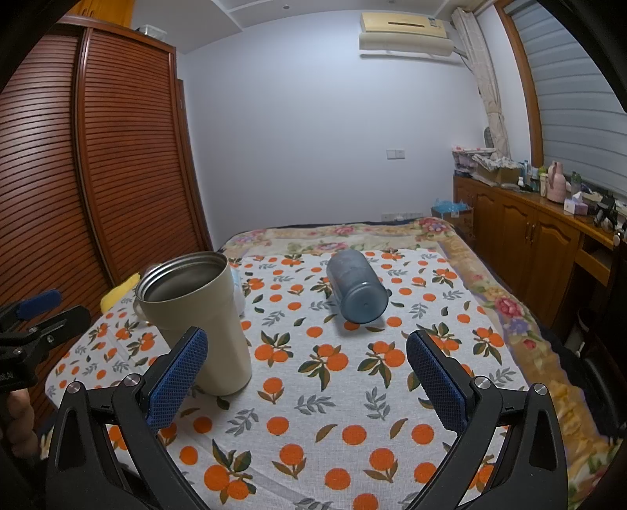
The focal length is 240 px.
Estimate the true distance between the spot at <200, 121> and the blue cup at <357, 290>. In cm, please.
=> 256.5 cm
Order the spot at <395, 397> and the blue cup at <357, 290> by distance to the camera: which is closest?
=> the spot at <395, 397>
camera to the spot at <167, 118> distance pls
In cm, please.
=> 104.7 cm
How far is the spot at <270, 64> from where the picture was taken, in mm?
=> 1718 mm
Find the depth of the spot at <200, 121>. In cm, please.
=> 202.0 cm
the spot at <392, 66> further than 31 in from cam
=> yes
